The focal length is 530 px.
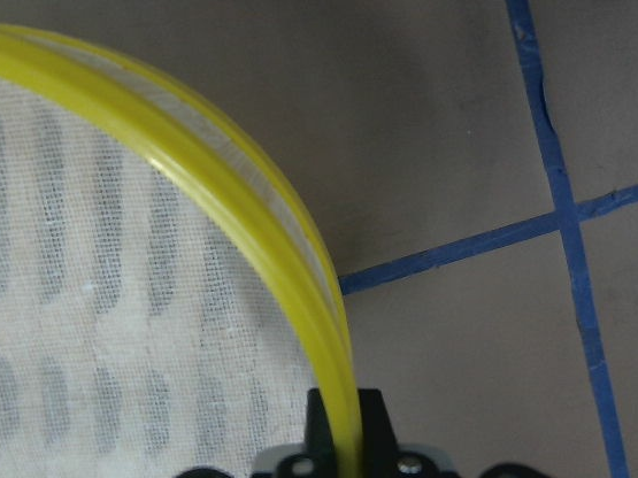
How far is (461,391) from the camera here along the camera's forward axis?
0.285 m

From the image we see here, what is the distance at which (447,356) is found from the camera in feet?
0.919

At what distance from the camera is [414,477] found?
11.0 centimetres

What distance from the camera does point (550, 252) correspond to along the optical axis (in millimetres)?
271

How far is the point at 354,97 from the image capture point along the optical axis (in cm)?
24.9

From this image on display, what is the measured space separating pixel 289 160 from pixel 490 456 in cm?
19.4

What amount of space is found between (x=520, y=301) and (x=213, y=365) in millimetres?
166

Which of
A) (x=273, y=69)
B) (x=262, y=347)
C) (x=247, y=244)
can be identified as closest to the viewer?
(x=247, y=244)

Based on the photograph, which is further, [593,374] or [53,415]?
[593,374]

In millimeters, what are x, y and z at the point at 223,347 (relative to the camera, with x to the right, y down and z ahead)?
(-33, 38, 185)

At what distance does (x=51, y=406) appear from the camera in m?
0.195

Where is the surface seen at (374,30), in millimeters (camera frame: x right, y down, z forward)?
(25, -96, 243)

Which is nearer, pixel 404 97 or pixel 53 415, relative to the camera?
pixel 53 415

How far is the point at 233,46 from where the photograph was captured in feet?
0.790

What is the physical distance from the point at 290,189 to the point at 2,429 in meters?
0.146

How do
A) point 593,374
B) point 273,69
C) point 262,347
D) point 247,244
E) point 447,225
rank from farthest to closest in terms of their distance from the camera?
1. point 593,374
2. point 447,225
3. point 273,69
4. point 262,347
5. point 247,244

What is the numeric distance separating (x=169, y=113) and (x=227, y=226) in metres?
0.028

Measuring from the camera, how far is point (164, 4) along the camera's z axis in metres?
0.235

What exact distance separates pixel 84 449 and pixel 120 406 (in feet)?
0.075

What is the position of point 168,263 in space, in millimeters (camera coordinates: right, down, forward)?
(-52, 8, 181)

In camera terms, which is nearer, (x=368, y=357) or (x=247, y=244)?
(x=247, y=244)

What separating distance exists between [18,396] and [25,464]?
2.6 cm

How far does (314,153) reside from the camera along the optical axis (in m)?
0.253
